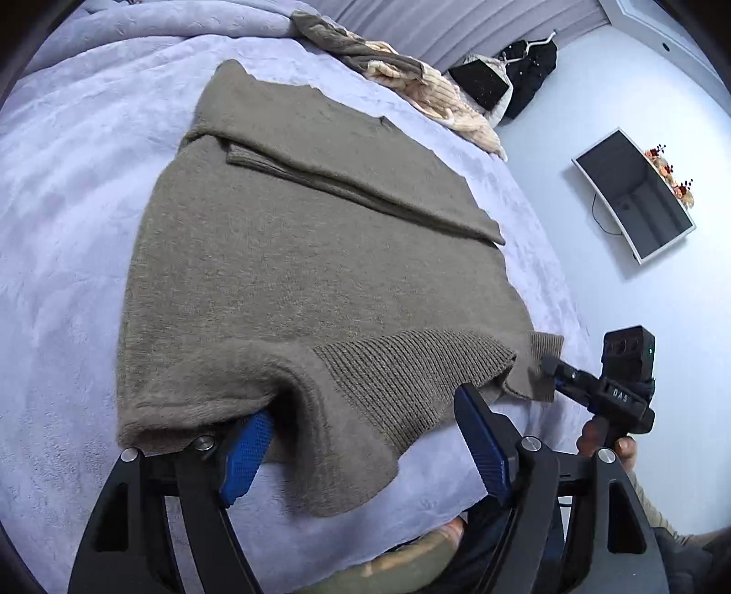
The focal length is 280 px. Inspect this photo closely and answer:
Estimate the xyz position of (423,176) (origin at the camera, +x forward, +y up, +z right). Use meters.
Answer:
(0.361, 0.192, 0.079)

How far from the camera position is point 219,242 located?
14.3 centimetres

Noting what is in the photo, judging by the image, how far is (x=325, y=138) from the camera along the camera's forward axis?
0.266 metres

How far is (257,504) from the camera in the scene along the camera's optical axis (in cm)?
10.1

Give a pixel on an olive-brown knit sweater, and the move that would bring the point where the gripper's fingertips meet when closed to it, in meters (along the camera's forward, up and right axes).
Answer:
(311, 256), offset (0.050, 0.071, -0.037)

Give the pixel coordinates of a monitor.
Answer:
(634, 192)

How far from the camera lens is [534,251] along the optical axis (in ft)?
1.818

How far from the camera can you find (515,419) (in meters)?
0.244

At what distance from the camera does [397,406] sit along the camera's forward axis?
0.142 m

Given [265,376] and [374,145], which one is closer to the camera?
[265,376]

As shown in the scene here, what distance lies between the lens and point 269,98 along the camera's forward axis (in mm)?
246

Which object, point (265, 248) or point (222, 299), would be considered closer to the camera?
point (222, 299)

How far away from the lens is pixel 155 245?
0.117m

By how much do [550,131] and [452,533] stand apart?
82.26 inches

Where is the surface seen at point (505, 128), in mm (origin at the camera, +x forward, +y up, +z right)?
(1571, 1353, 1009)

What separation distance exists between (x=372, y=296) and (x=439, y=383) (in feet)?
0.246

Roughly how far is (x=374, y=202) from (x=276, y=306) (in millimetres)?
149

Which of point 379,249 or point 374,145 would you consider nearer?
point 379,249

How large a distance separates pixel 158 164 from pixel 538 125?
213.3 cm

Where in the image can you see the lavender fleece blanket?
(69, 192)
